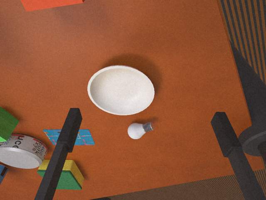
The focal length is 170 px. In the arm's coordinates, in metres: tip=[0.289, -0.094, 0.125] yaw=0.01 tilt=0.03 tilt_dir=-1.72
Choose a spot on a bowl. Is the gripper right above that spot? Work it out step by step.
Bowl: pixel (121, 90)
Where the gripper would land: (144, 59)
Offset right in the picture ≈ -0.029 m
Offset up in the picture ≈ -0.046 m
Picture right, in the arm's axes = (cos(yaw), sin(yaw)) = (cos(0.01), sin(0.01)) = (1.000, 0.010)
Picture up, in the arm's axes = (-sin(yaw), cos(yaw)) = (-0.010, 1.000)
Move = offset right × picture right + offset up × picture up = -0.029 × (1.000, 0.010) + (-0.046) × (-0.010, 1.000) = (-0.029, -0.046) m
Goal = tip + move = (0.289, -0.094) + (-0.029, -0.046) = (0.260, -0.140) m
Length of the move = √((-0.029)² + (-0.046)²) = 0.054 m
Lined up (within 0.02 m)? 0.054 ≥ 0.02, so no
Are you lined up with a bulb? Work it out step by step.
Bulb: pixel (139, 129)
Where the gripper would land: (144, 59)
Offset right in the picture ≈ -0.002 m
Offset up in the picture ≈ -0.114 m
Picture right, in the arm's axes = (cos(yaw), sin(yaw)) = (cos(0.01), sin(0.01)) = (1.000, 0.010)
Picture up, in the arm's axes = (-sin(yaw), cos(yaw)) = (-0.010, 1.000)
Move = offset right × picture right + offset up × picture up = -0.002 × (1.000, 0.010) + (-0.114) × (-0.010, 1.000) = (-0.001, -0.114) m
Goal = tip + move = (0.289, -0.094) + (-0.001, -0.114) = (0.288, -0.208) m
Length of the move = √((-0.001)² + (-0.114)²) = 0.114 m
Lined up (within 0.02 m)? 0.114 ≥ 0.02, so no
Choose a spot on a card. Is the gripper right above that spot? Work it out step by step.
Card: pixel (80, 139)
Where the gripper would land: (144, 59)
Offset right in the picture ≈ -0.114 m
Offset up in the picture ≈ -0.180 m
Picture right, in the arm's axes = (cos(yaw), sin(yaw)) = (cos(0.01), sin(0.01)) = (1.000, 0.010)
Picture up, in the arm's axes = (-sin(yaw), cos(yaw)) = (-0.010, 1.000)
Move = offset right × picture right + offset up × picture up = -0.114 × (1.000, 0.010) + (-0.180) × (-0.010, 1.000) = (-0.112, -0.181) m
Goal = tip + move = (0.289, -0.094) + (-0.112, -0.181) = (0.177, -0.275) m
Length of the move = √((-0.112)² + (-0.181)²) = 0.213 m
Lined up (within 0.02 m)? 0.213 ≥ 0.02, so no
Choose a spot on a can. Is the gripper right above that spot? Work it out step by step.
Can: pixel (22, 151)
Where the gripper would land: (144, 59)
Offset right in the picture ≈ -0.207 m
Offset up in the picture ≈ -0.171 m
Picture right, in the arm's axes = (cos(yaw), sin(yaw)) = (cos(0.01), sin(0.01)) = (1.000, 0.010)
Picture up, in the arm's axes = (-sin(yaw), cos(yaw)) = (-0.010, 1.000)
Move = offset right × picture right + offset up × picture up = -0.207 × (1.000, 0.010) + (-0.171) × (-0.010, 1.000) = (-0.205, -0.173) m
Goal = tip + move = (0.289, -0.094) + (-0.205, -0.173) = (0.084, -0.267) m
Length of the move = √((-0.205)² + (-0.173)²) = 0.268 m
Lined up (within 0.02 m)? 0.268 ≥ 0.02, so no
